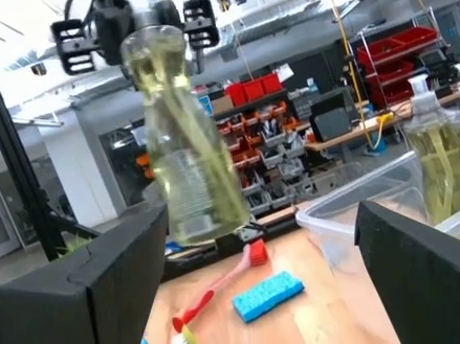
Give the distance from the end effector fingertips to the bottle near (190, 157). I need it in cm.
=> 18.6 centimetres
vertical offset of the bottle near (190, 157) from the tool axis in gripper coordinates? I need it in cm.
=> 4.6 centimetres down
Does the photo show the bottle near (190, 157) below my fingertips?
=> no
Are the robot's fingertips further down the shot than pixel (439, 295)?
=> no
